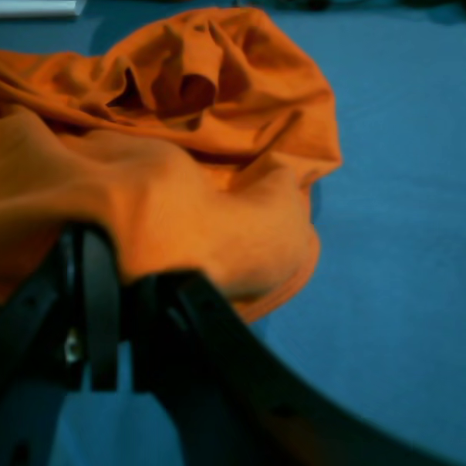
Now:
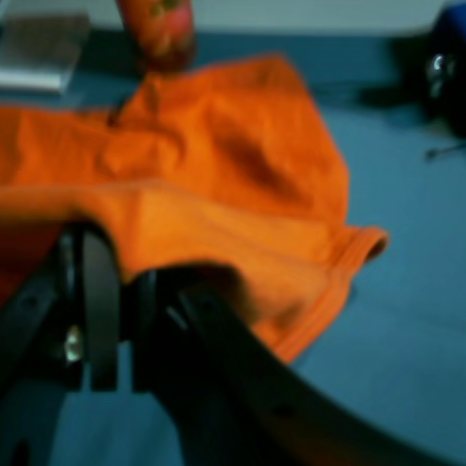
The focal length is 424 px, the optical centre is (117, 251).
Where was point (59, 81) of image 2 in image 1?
[73, 5]
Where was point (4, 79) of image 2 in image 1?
[11, 6]
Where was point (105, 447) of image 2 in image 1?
hidden
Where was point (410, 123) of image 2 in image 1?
[455, 19]
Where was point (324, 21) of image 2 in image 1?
out of view
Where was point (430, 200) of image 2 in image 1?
out of view
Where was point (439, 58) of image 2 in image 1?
out of view
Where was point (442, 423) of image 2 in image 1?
out of view
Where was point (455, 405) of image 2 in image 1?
out of view
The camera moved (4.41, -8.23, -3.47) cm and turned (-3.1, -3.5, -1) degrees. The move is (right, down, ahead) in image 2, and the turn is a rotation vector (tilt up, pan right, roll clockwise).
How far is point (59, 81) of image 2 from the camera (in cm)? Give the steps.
Match in image 1: (73, 5)
Lens distortion: small
Corrected for the turn = (73, 5) rotated by (3.1, 3.5, 1) degrees = (103, -26)
Disparity in y = -26 - 81 = -107 px
Pixels from centre = -26 - 251 = -277 px
Depth = (focal length × move down - pixels from centre × move ahead) / disparity = (424 × (-8.23) - (-277) × (-3.47)) / (-107) = (-3489.52 - 961.19) / (-107) = -4450.71 / (-107) = 41.6 cm
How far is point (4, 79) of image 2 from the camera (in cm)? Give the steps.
Match in image 1: (11, 6)
Lens distortion: small
Corrected for the turn = (11, 6) rotated by (3.1, 3.5, 1) degrees = (40, -24)
Disparity in y = -24 - 79 = -103 px
Pixels from centre = -24 - 251 = -275 px
Depth = (focal length × move down - pixels from centre × move ahead) / disparity = (424 × (-8.23) - (-275) × (-3.47)) / (-103) = (-3489.52 - 954.25) / (-103) = -4443.77 / (-103) = 43.1 cm
